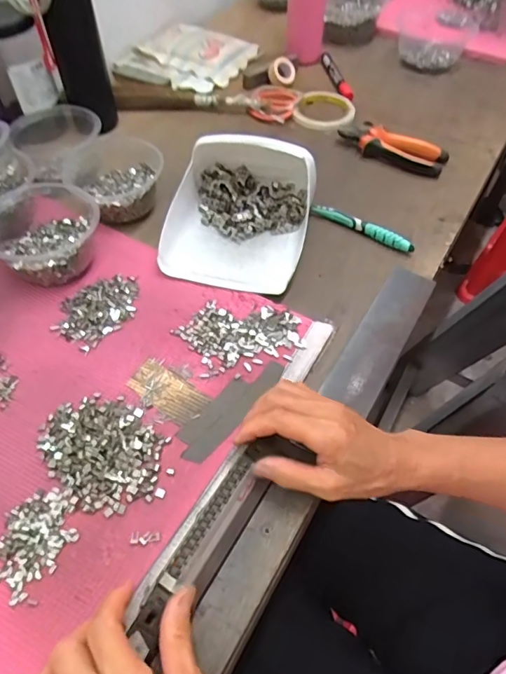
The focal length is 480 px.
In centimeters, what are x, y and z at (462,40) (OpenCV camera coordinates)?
(40.1, -56.7, 92.7)

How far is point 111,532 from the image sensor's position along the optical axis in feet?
1.21

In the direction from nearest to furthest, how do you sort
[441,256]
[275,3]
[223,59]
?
1. [441,256]
2. [223,59]
3. [275,3]

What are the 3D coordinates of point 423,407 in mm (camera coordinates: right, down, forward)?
(442, 182, 1255)

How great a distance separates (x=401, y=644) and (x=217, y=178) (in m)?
0.55

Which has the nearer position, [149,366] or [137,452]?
[137,452]

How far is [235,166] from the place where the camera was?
1.953ft

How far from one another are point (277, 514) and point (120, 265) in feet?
1.01

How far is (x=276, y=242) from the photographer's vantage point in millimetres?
556

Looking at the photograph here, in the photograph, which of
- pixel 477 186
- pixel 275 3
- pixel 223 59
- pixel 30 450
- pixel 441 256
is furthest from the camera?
pixel 275 3

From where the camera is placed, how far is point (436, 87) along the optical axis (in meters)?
0.80

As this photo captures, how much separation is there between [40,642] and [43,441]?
0.15 m

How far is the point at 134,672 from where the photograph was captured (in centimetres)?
26.8

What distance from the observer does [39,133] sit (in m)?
0.69

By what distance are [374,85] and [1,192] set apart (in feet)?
1.94

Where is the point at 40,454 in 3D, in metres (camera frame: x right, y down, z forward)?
(-0.176, 0.097, 0.402)

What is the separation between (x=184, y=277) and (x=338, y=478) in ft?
0.88

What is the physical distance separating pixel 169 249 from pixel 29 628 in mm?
361

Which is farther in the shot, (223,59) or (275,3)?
(275,3)

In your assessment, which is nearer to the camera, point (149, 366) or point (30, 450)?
point (30, 450)

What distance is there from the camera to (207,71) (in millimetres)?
789

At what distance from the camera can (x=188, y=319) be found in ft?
1.62

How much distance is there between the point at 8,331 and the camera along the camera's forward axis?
47.6 centimetres
